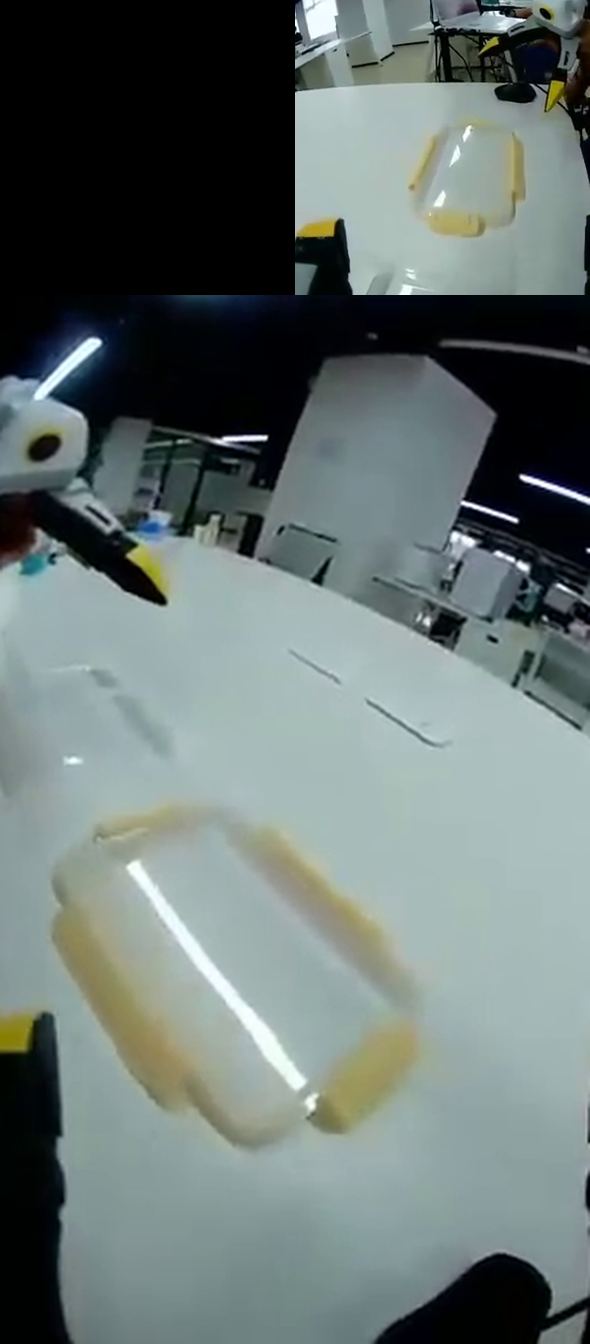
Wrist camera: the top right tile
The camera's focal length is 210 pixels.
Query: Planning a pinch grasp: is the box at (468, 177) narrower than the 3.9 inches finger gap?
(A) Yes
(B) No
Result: B
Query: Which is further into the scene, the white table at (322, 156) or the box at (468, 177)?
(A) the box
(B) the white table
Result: B
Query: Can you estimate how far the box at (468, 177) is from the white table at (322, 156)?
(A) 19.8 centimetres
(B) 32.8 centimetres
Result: B
